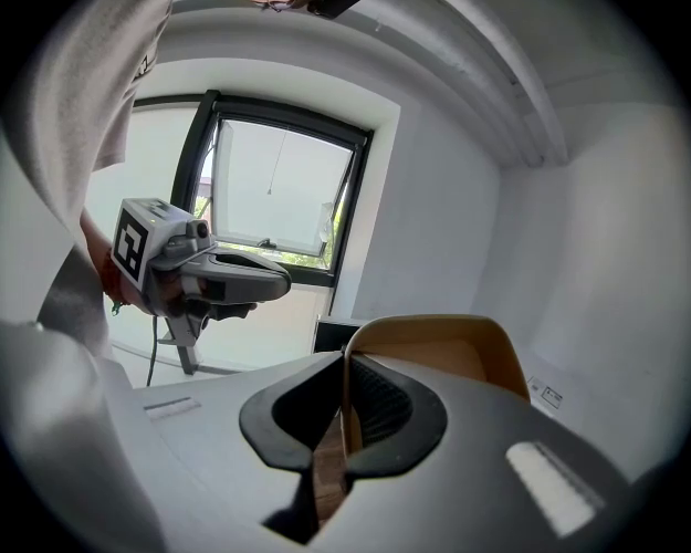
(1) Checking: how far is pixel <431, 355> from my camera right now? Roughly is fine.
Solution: 13 cm
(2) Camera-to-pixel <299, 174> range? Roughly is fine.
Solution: 90 cm
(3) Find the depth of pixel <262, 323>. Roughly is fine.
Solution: 103 cm
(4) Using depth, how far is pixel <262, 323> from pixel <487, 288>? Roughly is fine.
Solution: 158 cm
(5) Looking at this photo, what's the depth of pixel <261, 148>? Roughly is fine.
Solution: 76 cm
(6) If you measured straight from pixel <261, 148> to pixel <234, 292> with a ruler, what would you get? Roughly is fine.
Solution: 105 cm
